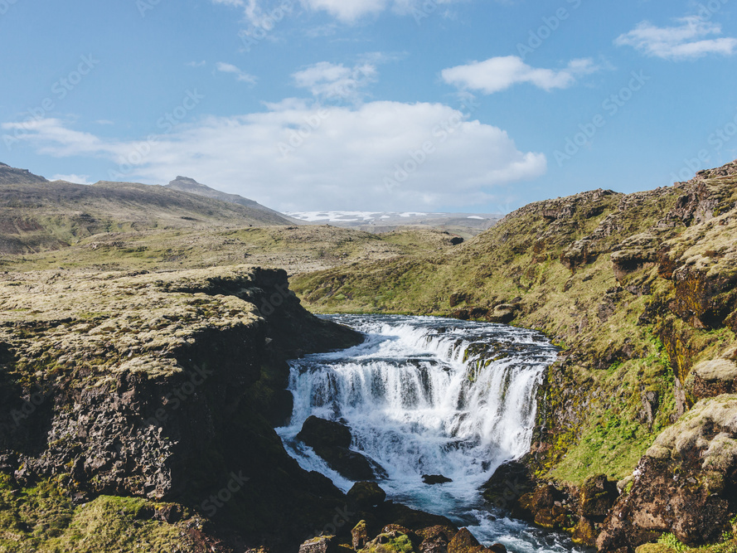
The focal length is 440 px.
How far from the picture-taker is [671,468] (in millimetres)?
19417

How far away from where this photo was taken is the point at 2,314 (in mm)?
27779

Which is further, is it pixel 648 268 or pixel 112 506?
pixel 648 268

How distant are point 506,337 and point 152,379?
38.7m

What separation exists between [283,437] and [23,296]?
22661 millimetres

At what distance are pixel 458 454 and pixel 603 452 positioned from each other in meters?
11.4

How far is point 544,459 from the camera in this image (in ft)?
96.5

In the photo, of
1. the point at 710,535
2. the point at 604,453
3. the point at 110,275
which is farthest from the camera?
the point at 110,275

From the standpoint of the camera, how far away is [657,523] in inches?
753

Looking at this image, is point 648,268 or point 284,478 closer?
point 284,478

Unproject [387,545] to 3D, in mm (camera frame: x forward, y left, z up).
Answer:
(21279, -938, -13096)

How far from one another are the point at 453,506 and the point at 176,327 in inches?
833

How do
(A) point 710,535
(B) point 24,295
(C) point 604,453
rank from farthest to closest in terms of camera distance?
(B) point 24,295 > (C) point 604,453 > (A) point 710,535

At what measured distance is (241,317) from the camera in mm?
31774

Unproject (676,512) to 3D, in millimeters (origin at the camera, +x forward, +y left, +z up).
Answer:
(18268, -12976, -9974)

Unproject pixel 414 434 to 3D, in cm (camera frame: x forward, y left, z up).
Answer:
(3748, -393, -1361)

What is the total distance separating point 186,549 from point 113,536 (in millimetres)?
3239

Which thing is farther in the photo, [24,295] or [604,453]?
[24,295]

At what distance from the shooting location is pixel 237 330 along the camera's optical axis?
29.7 meters

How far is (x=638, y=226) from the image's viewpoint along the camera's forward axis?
60.1 meters

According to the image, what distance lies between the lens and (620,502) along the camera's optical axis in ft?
71.6

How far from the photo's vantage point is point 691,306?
25694 millimetres

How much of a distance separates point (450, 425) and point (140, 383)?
25204mm
